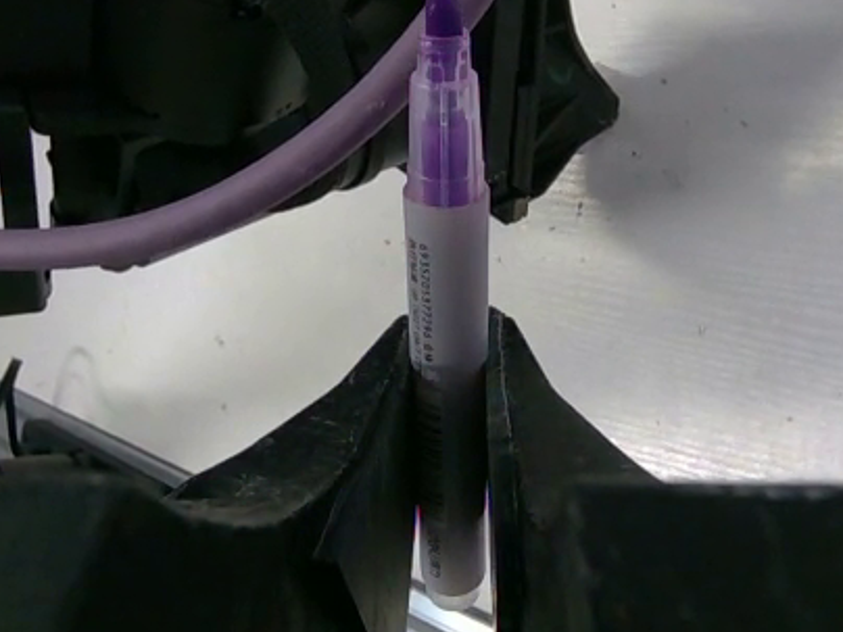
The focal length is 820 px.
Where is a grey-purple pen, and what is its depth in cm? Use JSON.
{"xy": [447, 197], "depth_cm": 10.1}
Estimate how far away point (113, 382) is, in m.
0.578
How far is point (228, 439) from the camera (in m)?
0.487
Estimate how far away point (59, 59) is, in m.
0.153
